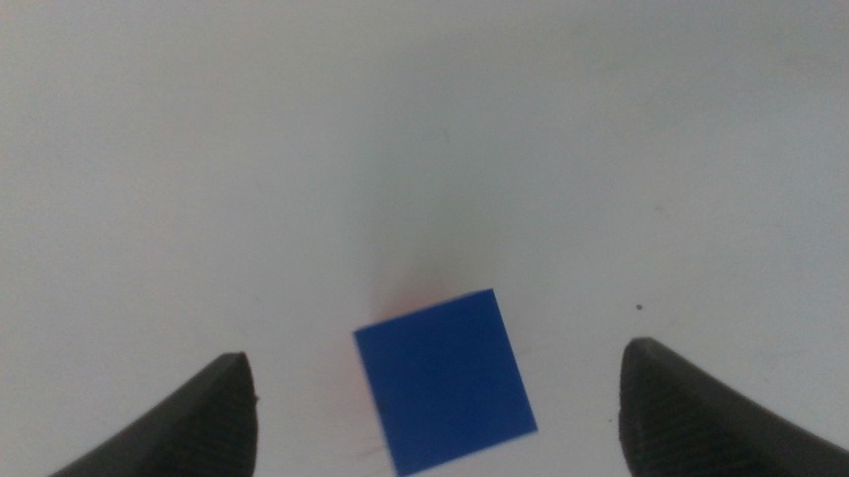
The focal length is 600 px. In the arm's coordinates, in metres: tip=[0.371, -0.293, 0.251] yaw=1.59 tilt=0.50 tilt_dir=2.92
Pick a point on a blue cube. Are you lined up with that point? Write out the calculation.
Blue cube: at (446, 379)
Spot straight below the gripper: (387, 345)
Gap right in the image ≈ 0.018 m
Gap up in the image ≈ -0.009 m
Image right, in the arm's axes = (cos(yaw), sin(yaw)) = (cos(1.59), sin(1.59)) = (-0.019, 1.000)
Image up, in the arm's axes = (-sin(yaw), cos(yaw)) = (-1.000, -0.019)
Move = gap right * image right + gap up * image up = 0.018 * (-0.019, 1.000) + (-0.009) * (-1.000, -0.019) = (0.009, 0.018) m
New position = tip + move = (0.371, -0.293) + (0.009, 0.018) = (0.380, -0.275) m
Length of the move = sqrt(0.009^2 + 0.018^2) = 0.02012 m
Lined up (within 0.02 m)? 0.02012 >= 0.02, so no
